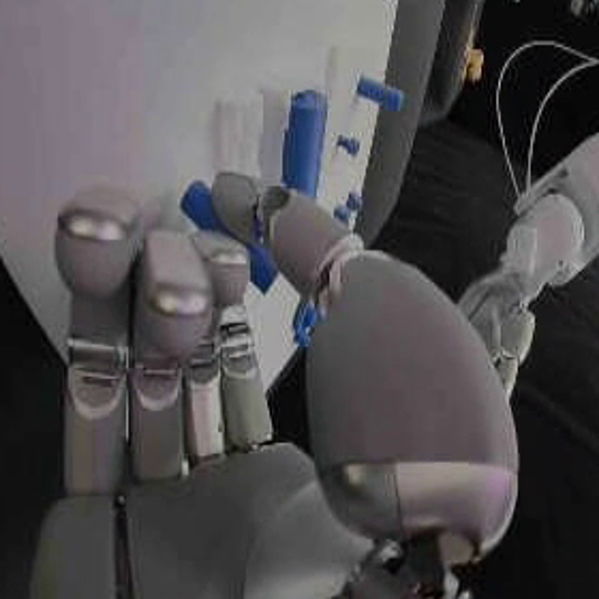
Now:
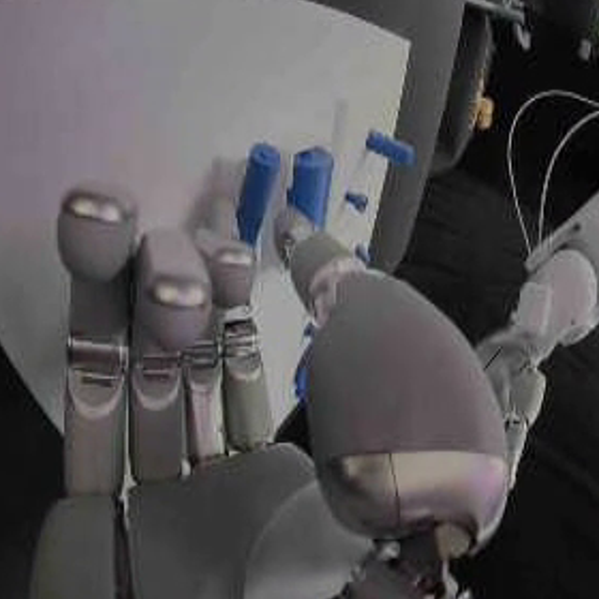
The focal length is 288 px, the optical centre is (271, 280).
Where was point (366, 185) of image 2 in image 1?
[358, 129]
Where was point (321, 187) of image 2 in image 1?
[316, 128]
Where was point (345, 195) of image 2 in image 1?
[338, 139]
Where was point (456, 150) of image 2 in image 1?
[446, 101]
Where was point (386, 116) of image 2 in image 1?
[376, 62]
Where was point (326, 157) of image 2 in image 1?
[320, 100]
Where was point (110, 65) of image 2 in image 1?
[117, 16]
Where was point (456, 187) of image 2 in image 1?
[447, 139]
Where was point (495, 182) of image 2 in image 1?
[484, 133]
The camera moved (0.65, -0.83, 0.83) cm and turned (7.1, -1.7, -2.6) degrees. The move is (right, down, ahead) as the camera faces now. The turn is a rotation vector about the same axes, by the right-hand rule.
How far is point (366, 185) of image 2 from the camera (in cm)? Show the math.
In image 1: (358, 129)
Lens distortion: too large to triangulate
Estimated depth ≈ 29.7 cm
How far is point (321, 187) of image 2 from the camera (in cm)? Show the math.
In image 1: (316, 128)
Lens distortion: too large to triangulate
Estimated depth ≈ 15.8 cm
